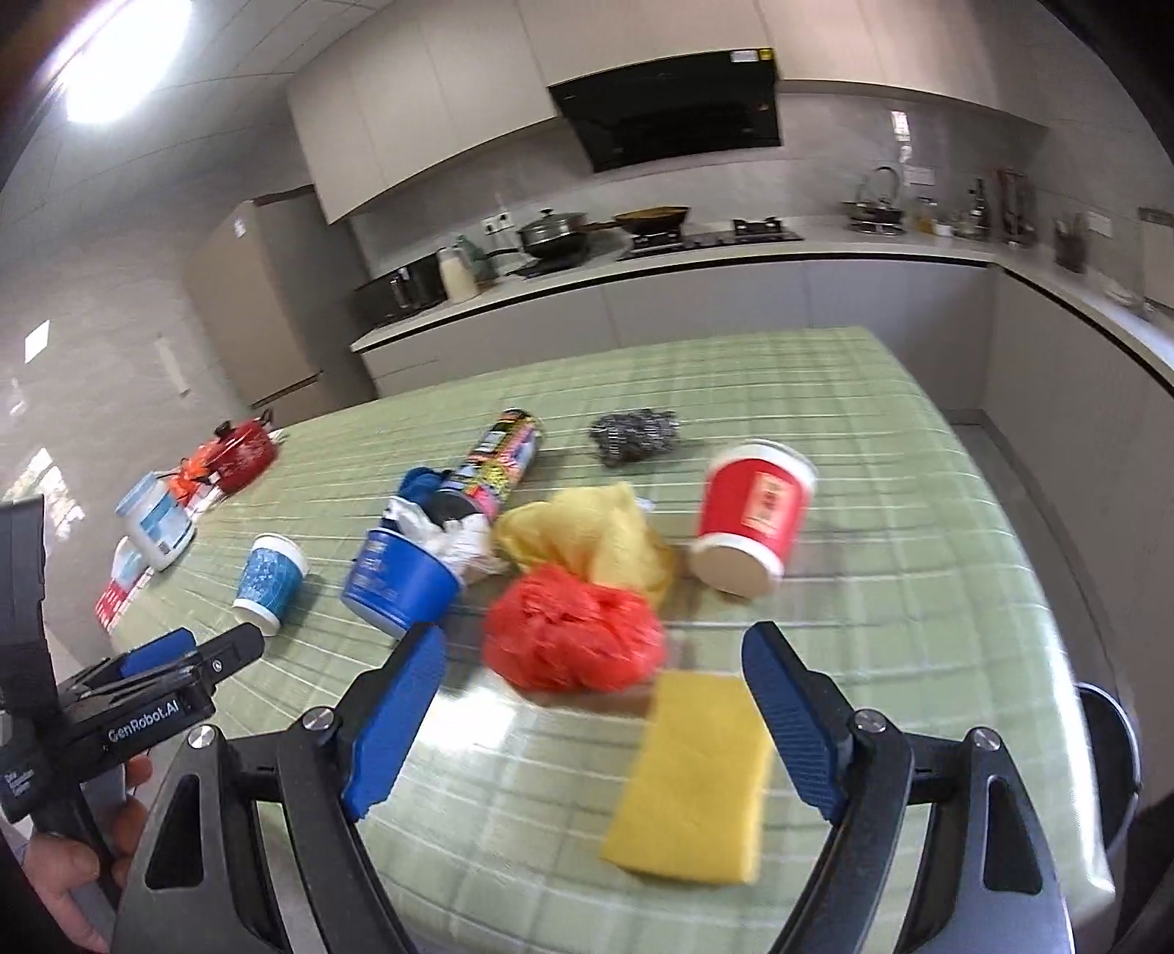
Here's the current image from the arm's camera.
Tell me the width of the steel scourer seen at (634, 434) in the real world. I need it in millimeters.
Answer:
Something like 47mm.
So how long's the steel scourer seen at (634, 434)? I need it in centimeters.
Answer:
My estimate is 7.8cm.
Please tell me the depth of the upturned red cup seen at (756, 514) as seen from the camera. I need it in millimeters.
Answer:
About 247mm.
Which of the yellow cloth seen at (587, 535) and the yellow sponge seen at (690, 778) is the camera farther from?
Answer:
That's the yellow cloth.
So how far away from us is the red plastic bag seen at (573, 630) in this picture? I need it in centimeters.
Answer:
Estimated at 23.2cm.
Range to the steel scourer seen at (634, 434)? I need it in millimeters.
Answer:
The camera is 390mm from the steel scourer seen at (634, 434).
